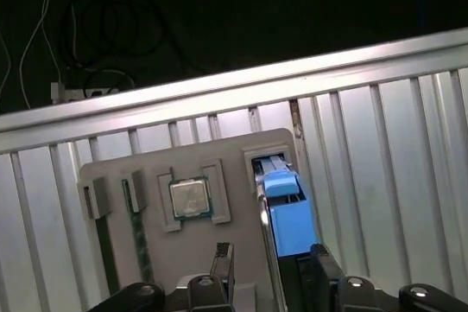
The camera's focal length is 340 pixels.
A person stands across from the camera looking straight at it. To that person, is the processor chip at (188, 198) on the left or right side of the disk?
right

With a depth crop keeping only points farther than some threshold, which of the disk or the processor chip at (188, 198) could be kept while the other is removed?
the processor chip

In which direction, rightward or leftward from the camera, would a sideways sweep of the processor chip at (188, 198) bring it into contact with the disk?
rightward

